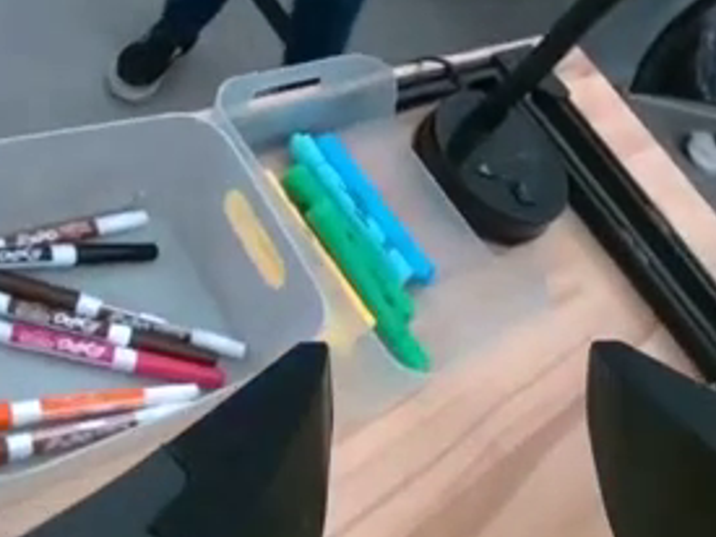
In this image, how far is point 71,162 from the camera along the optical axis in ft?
1.350

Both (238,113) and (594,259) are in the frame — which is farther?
(594,259)

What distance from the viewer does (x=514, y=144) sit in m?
0.651

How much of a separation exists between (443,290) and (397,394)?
9.6 cm

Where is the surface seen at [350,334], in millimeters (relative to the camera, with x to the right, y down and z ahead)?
(-4, 39, 498)

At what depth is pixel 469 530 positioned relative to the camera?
48.0 cm

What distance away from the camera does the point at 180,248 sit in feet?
1.575

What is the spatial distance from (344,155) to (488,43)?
2012mm

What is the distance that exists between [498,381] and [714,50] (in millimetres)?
240

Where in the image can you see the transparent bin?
(305, 82)

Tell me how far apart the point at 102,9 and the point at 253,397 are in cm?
182.1

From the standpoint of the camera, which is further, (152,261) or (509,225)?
(509,225)

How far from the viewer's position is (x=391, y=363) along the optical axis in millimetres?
510

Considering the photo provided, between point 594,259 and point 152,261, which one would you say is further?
point 594,259

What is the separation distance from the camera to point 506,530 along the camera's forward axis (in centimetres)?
49.1

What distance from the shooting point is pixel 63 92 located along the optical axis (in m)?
1.584

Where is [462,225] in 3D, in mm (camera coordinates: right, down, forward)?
(76, -31, 609)

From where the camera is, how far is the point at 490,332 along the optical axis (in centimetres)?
57.0

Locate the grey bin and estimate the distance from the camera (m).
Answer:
(19, 155), 0.385 m
